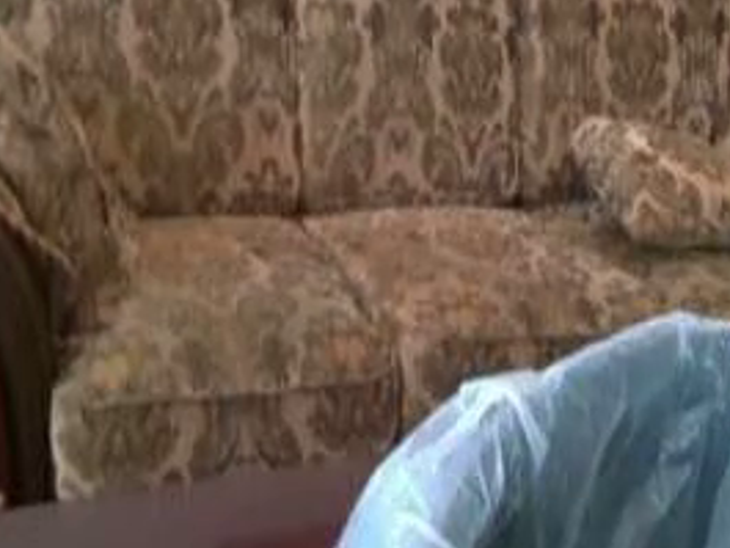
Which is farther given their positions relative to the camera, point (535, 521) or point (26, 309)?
point (26, 309)

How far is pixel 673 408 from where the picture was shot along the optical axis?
25.1 cm

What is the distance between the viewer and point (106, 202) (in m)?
1.43

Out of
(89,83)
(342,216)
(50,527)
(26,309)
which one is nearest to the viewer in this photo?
(50,527)

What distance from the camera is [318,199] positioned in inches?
74.94

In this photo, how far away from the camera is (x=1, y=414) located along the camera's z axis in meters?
1.24

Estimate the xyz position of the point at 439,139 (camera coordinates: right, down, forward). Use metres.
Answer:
(0.164, -0.221, 1.983)

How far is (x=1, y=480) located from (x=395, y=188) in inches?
38.44

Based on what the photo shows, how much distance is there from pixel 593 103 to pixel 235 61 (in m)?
0.84

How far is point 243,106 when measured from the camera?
1.84m

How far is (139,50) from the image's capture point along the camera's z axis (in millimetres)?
1753

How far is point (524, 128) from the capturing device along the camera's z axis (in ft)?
6.79

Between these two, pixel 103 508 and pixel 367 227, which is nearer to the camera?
pixel 103 508

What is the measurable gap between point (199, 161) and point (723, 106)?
1297 mm

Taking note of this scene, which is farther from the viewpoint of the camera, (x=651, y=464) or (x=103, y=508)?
(x=103, y=508)

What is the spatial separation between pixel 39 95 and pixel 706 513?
1229 mm

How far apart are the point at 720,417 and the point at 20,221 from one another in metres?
1.16

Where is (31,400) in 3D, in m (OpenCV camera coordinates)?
(-0.468, 0.134, 1.261)

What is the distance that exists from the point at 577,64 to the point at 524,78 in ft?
0.43

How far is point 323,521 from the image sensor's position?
2.871ft

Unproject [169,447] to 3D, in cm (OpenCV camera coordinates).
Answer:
(-27.7, 18.5, 126.9)

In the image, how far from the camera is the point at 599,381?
0.25 m

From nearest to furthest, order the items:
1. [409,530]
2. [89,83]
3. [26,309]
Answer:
[409,530], [26,309], [89,83]
